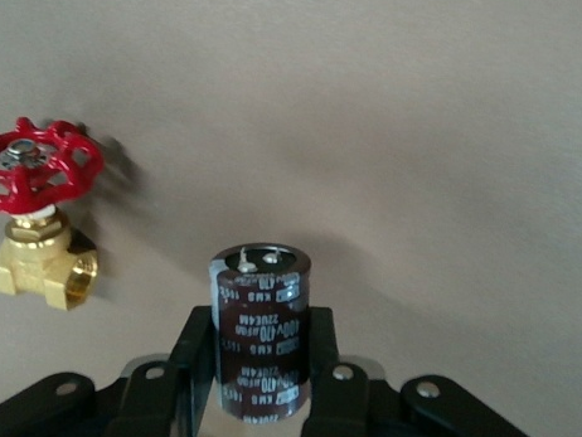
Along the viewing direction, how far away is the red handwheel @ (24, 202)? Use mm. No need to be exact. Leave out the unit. 158
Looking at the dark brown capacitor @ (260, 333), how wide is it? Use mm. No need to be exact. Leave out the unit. 28
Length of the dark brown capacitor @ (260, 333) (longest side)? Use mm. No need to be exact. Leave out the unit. 54
